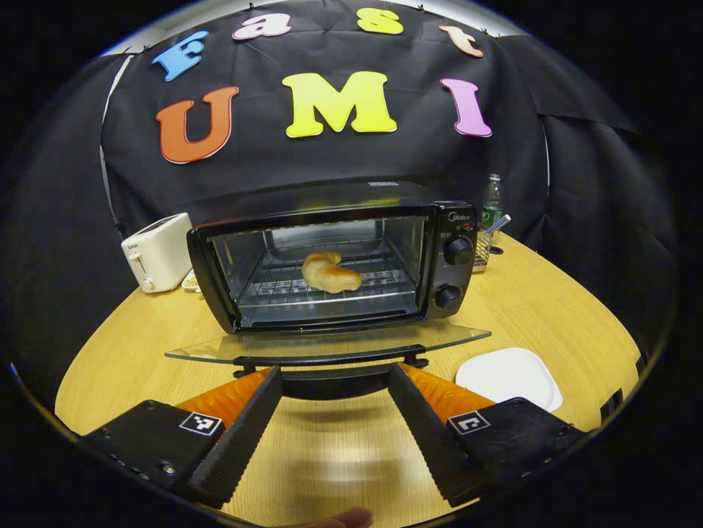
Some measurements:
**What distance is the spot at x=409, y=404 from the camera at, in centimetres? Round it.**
10 cm

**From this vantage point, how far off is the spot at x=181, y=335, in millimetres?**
323 mm

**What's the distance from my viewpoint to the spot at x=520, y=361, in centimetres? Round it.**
23 cm

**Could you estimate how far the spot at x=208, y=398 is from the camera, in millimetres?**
83 mm

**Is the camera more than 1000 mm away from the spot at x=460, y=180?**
no

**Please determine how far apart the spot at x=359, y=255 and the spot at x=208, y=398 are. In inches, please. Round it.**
16 in

